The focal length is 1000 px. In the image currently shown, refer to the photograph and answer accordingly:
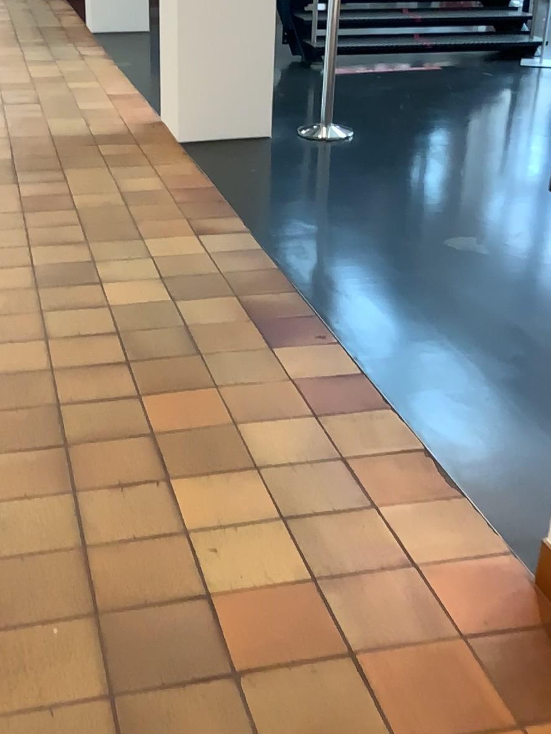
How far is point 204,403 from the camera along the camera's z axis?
10.0 ft

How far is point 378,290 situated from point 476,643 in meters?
1.98

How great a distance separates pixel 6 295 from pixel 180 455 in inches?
52.9

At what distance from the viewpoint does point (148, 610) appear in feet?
7.20

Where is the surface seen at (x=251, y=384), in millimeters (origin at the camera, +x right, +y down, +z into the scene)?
(-77, 56, 3187)

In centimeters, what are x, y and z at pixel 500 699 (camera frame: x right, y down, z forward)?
(44, 65, 200)

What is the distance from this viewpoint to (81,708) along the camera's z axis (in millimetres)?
1928

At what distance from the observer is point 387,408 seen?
3098 mm

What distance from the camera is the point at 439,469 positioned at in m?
2.80

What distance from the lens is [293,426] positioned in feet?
9.68

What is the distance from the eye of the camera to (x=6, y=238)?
431 centimetres

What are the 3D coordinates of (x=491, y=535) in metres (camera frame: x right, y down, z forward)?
(0.53, 0.42, 2.52)

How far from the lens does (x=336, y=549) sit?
2.43 m

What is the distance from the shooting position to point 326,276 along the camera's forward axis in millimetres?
4043
